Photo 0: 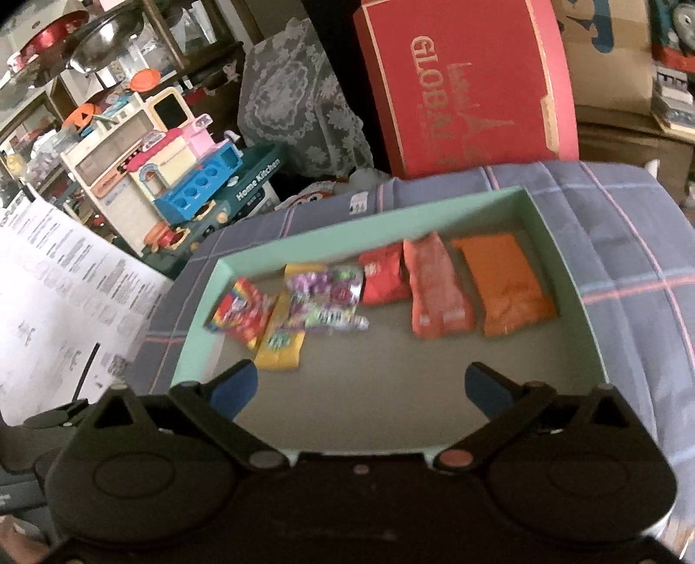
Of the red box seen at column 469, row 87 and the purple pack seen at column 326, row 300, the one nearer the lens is the purple pack.
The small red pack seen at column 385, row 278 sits 33 centimetres from the camera.
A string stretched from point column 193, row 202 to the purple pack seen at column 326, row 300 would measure 66 centimetres.
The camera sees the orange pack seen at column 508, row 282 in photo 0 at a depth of 27 centimetres.
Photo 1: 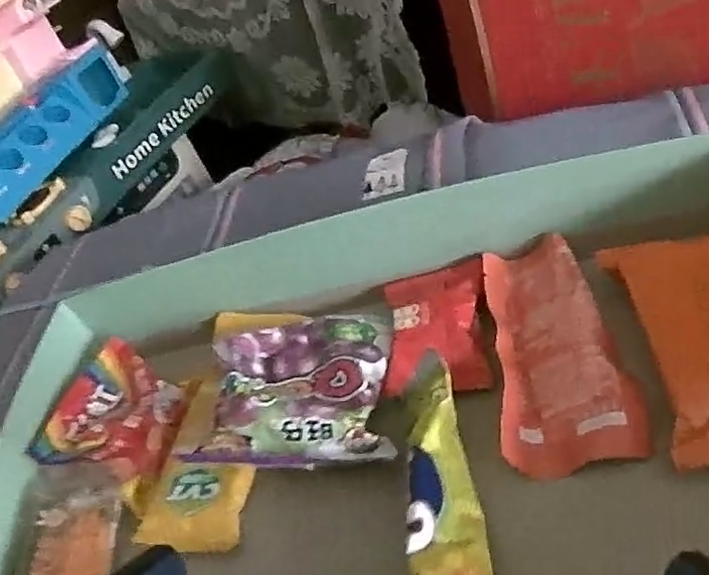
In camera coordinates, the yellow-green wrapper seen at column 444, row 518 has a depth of 25 centimetres.
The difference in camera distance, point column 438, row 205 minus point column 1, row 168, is -47 centimetres.
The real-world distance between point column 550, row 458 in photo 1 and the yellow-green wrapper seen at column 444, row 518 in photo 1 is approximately 5 centimetres.
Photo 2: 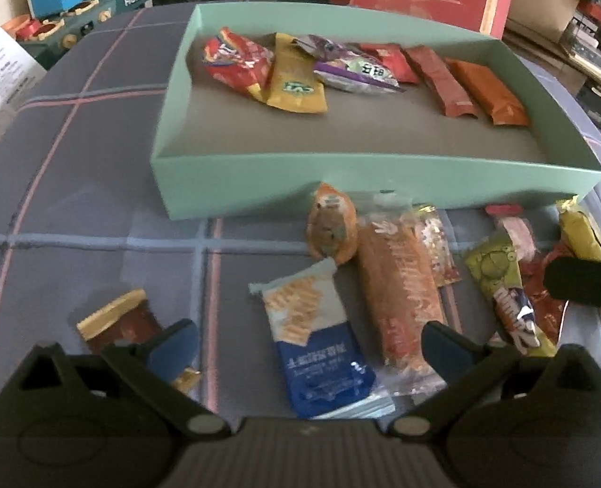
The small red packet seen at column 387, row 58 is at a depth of 33 centimetres.
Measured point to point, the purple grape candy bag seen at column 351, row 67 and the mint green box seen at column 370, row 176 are 13 centimetres apart.
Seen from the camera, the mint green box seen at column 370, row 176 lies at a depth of 21 centimetres.
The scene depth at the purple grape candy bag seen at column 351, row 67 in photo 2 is 28 centimetres.
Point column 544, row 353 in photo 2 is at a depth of 18 centimetres.
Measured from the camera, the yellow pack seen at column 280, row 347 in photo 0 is 32 centimetres away.
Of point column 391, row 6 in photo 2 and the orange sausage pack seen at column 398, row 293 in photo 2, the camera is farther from point column 391, row 6 in photo 2.
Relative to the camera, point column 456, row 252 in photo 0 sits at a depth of 33 centimetres.
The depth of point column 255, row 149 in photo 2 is 26 centimetres.
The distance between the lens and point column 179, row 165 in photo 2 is 18 centimetres.
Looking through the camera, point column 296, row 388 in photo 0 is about 30 centimetres away.
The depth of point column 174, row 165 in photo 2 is 18 centimetres.
